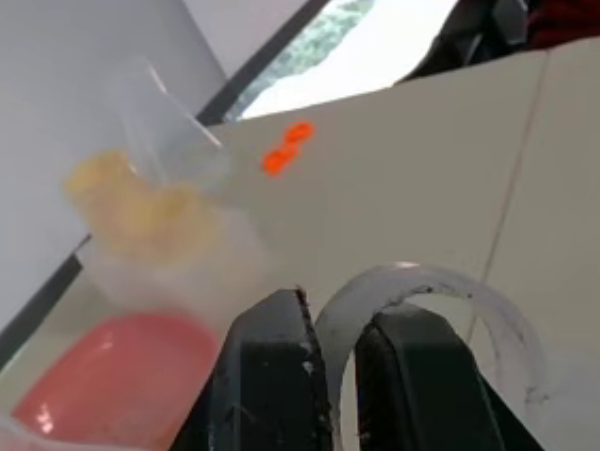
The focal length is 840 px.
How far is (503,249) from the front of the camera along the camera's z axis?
51.0 centimetres

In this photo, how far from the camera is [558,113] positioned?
0.604 m

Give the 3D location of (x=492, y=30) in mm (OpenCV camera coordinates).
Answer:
(256, -260, 1147)

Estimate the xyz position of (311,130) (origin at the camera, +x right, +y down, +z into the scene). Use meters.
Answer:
(0.009, -0.082, 0.739)

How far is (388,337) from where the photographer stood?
0.266 feet

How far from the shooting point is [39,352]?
0.628 meters

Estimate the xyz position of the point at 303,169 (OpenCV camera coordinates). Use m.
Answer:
(0.002, -0.045, 0.693)

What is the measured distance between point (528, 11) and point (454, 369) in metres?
1.132

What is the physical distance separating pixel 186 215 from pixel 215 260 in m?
0.038

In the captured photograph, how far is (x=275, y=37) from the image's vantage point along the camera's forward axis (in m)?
1.163

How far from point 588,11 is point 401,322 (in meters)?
1.020

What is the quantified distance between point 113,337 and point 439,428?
494mm

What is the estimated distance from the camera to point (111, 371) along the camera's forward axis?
1.719ft

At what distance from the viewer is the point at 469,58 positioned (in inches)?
43.39

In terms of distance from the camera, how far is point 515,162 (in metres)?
0.578

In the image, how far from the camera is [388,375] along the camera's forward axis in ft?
0.252

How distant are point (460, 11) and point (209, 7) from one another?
0.326 meters
